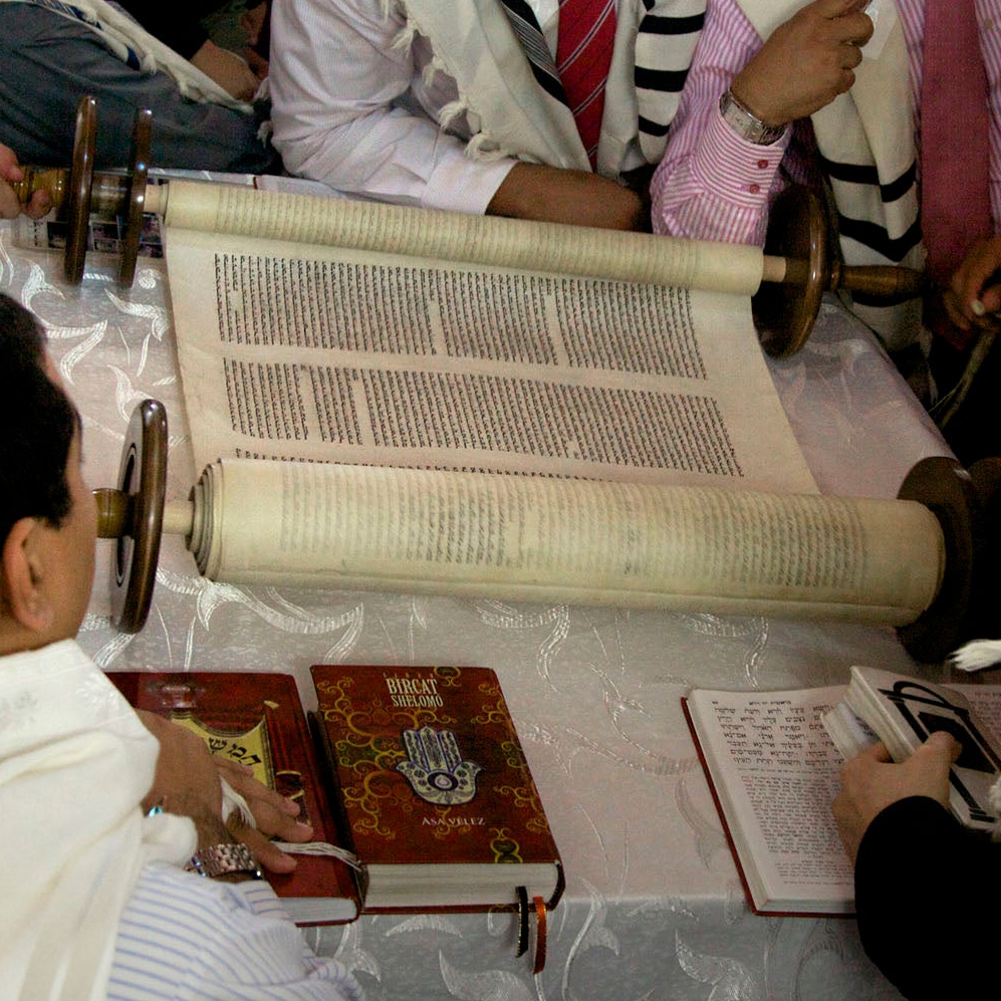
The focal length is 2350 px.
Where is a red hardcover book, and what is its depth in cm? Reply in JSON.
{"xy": [271, 756], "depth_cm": 150.7}
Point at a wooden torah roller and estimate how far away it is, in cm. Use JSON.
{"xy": [928, 523], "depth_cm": 170.6}
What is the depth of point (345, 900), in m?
1.422
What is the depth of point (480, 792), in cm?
149.7
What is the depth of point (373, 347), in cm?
193.1
